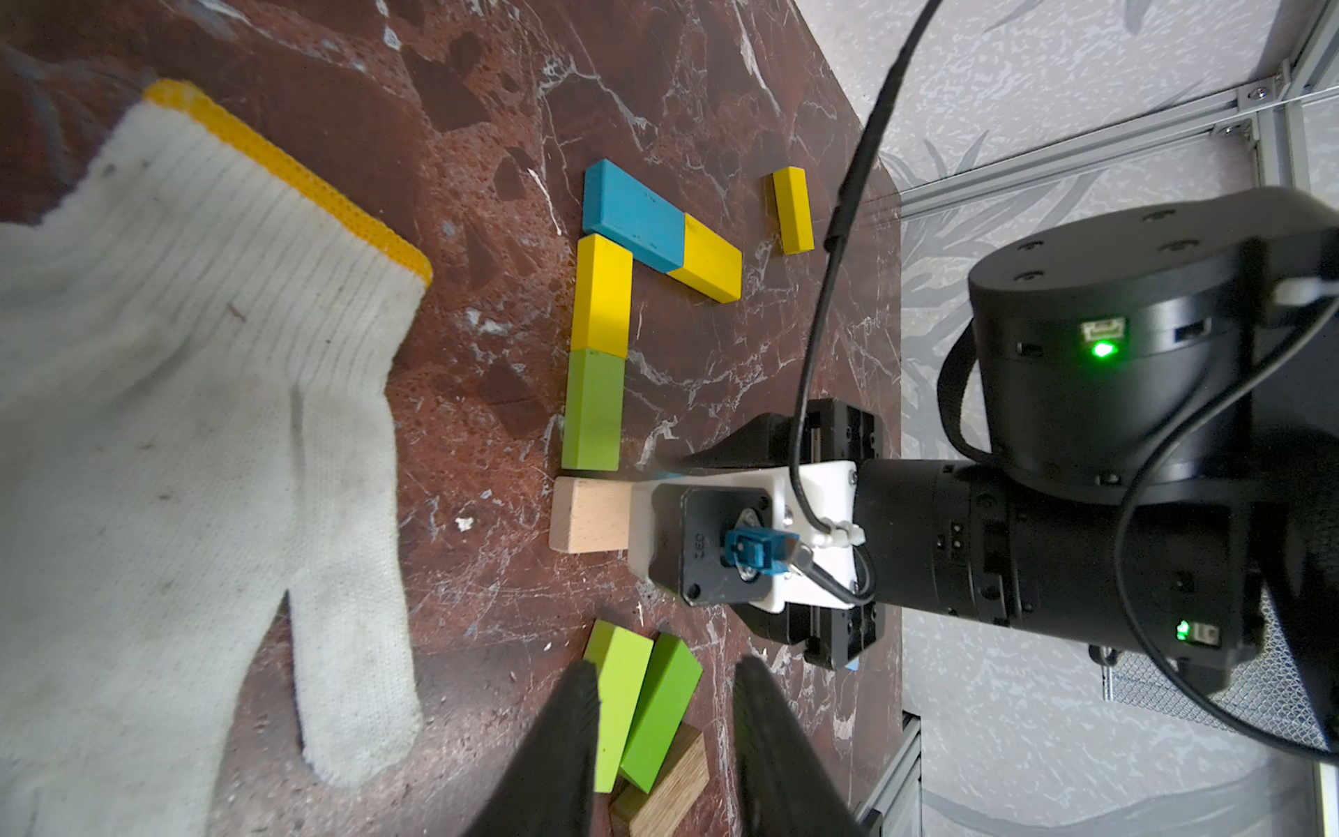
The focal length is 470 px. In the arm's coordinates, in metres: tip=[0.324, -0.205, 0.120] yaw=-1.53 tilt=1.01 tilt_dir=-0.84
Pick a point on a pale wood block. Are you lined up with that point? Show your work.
Pale wood block: pixel (593, 503)
Where the gripper would land if it went straight down: (425, 593)
Error right in the image ≈ 0.063 m
Error up in the image ≈ 0.026 m
Image right, in the arm's axes = (cos(yaw), sin(yaw)) = (cos(-1.53), sin(-1.53)) = (0.041, -0.999)
Image up, in the arm's axes = (-sin(yaw), cos(yaw)) = (0.999, 0.041)
Move = error right * image right + error up * image up = 0.063 * (0.041, -0.999) + 0.026 * (0.999, 0.041) = (0.029, -0.062) m
Goal = tip + move = (0.324, -0.205) + (0.029, -0.062) = (0.353, -0.267) m
Length of the move = sqrt(0.029^2 + (-0.062)^2) = 0.068 m
Lined up (within 0.02 m)? 0.068 >= 0.02, so no
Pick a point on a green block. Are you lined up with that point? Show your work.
Green block: pixel (671, 669)
Where the gripper would land if it went straight down: (425, 593)
Error right in the image ≈ 0.119 m
Error up in the image ≈ -0.055 m
Image right, in the arm's axes = (cos(yaw), sin(yaw)) = (cos(-1.53), sin(-1.53)) = (0.041, -0.999)
Image up, in the arm's axes = (-sin(yaw), cos(yaw)) = (0.999, 0.041)
Move = error right * image right + error up * image up = 0.119 * (0.041, -0.999) + (-0.055) * (0.999, 0.041) = (-0.050, -0.121) m
Goal = tip + move = (0.324, -0.205) + (-0.050, -0.121) = (0.274, -0.326) m
Length of the move = sqrt((-0.050)^2 + (-0.121)^2) = 0.131 m
Lined up (within 0.02 m)? 0.131 >= 0.02, so no
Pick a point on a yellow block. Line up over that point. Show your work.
Yellow block: pixel (713, 263)
Where the gripper would land if it went straight down: (425, 593)
Error right in the image ≈ 0.150 m
Error up in the image ≈ 0.154 m
Image right, in the arm's axes = (cos(yaw), sin(yaw)) = (cos(-1.53), sin(-1.53)) = (0.041, -0.999)
Image up, in the arm's axes = (-sin(yaw), cos(yaw)) = (0.999, 0.041)
Move = error right * image right + error up * image up = 0.150 * (0.041, -0.999) + 0.154 * (0.999, 0.041) = (0.160, -0.144) m
Goal = tip + move = (0.324, -0.205) + (0.160, -0.144) = (0.484, -0.349) m
Length of the move = sqrt(0.160^2 + (-0.144)^2) = 0.215 m
Lined up before moving (within 0.02 m)? 0.215 >= 0.02, so no
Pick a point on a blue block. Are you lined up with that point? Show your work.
Blue block: pixel (625, 210)
Where the gripper would land if it went straight down: (425, 593)
Error right in the image ≈ 0.076 m
Error up in the image ≈ 0.155 m
Image right, in the arm's axes = (cos(yaw), sin(yaw)) = (cos(-1.53), sin(-1.53)) = (0.041, -0.999)
Image up, in the arm's axes = (-sin(yaw), cos(yaw)) = (0.999, 0.041)
Move = error right * image right + error up * image up = 0.076 * (0.041, -0.999) + 0.155 * (0.999, 0.041) = (0.158, -0.070) m
Goal = tip + move = (0.324, -0.205) + (0.158, -0.070) = (0.482, -0.275) m
Length of the move = sqrt(0.158^2 + (-0.070)^2) = 0.173 m
Lined up (within 0.02 m)? 0.173 >= 0.02, so no
